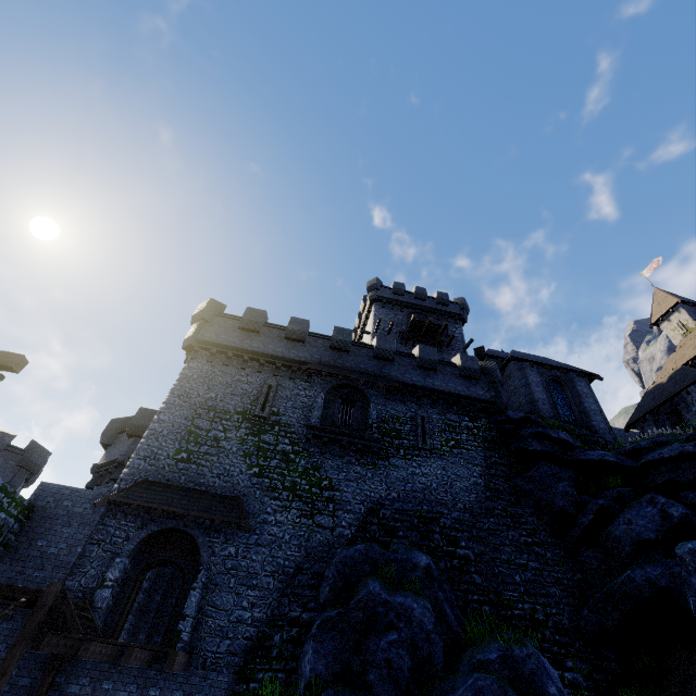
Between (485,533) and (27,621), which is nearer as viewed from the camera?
(27,621)

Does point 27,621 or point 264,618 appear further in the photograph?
point 264,618

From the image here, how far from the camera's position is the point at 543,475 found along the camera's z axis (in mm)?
19000

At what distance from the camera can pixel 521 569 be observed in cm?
1579

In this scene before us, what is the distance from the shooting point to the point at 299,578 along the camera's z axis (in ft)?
46.5

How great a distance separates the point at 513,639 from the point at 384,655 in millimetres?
4367

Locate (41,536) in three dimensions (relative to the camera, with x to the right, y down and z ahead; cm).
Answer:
(-1194, 736, 1358)

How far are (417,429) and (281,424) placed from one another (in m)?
7.86

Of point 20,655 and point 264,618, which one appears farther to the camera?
point 264,618

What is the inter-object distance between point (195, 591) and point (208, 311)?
1526cm

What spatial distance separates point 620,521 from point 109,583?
21.6m

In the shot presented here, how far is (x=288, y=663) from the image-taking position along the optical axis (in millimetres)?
11820

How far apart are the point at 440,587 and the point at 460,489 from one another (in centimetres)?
570

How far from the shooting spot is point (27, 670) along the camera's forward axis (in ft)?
36.7

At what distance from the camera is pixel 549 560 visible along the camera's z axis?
16.2 meters

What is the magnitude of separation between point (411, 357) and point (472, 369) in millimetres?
4189

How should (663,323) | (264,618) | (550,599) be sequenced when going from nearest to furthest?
(264,618) < (550,599) < (663,323)

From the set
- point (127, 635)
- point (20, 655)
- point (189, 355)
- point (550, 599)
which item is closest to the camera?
point (20, 655)

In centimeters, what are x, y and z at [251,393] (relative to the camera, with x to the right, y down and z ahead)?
(-553, 259, 1998)

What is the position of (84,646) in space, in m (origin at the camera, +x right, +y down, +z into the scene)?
(-7.38, 8.35, 9.73)

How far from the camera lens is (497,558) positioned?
16.0m

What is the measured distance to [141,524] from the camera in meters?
14.6

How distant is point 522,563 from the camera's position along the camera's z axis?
1596 centimetres
